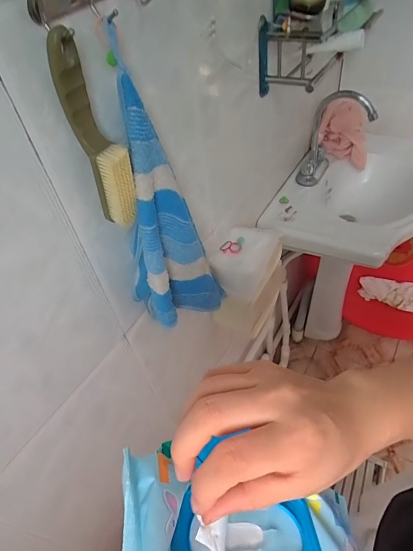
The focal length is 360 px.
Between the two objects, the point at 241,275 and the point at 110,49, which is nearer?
the point at 110,49

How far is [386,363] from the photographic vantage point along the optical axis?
4.930ft

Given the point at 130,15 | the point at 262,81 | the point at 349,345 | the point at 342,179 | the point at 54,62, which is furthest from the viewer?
the point at 349,345

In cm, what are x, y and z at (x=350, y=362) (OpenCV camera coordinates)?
(58.5, 35.2, 144.8)

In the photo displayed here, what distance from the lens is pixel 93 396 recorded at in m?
0.610

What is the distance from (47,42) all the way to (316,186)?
881 millimetres

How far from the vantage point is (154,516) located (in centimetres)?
19.6

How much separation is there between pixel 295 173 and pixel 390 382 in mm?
967

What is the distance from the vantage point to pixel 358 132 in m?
1.201

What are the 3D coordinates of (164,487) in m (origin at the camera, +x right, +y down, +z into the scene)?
(-0.025, 0.126, 0.212)

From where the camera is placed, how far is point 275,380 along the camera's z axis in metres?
0.205

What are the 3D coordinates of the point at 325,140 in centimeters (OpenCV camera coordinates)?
(38.3, -43.3, 116.1)

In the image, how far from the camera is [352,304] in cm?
164.7

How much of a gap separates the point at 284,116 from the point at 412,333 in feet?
3.657

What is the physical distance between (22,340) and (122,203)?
209 millimetres

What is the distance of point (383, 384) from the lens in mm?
252

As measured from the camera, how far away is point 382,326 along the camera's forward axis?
156.1 centimetres

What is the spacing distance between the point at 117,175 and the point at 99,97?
0.320 feet

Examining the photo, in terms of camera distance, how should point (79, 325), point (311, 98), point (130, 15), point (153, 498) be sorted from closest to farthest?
point (153, 498), point (130, 15), point (79, 325), point (311, 98)

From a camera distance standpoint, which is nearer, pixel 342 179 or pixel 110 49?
pixel 110 49

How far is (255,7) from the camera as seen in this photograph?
25.29 inches

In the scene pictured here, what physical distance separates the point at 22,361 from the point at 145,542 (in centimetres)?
33.6

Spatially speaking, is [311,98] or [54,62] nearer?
[54,62]
